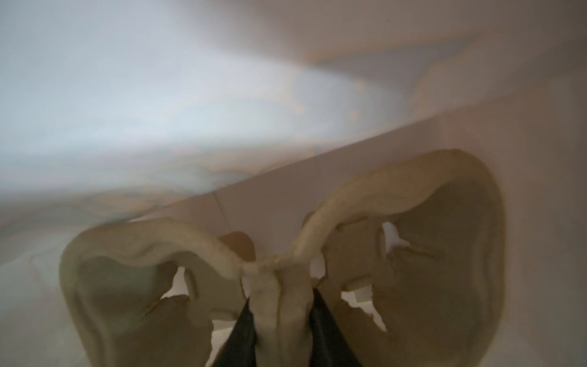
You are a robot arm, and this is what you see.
How far into the scene is pixel x=300, y=346, counting from the camera?
[A] 11.4 centimeters
[B] 4.5 centimeters
[C] 7.1 centimeters
Answer:
C
Tell me the distance from the viewpoint to pixel x=284, y=323.
[A] 14.4 centimeters
[B] 6.9 centimeters
Answer:
B
If you measured straight from pixel x=226, y=350 to pixel x=241, y=354 with a ruler, what would you get? [centimetres]
Answer:
0.5 centimeters.
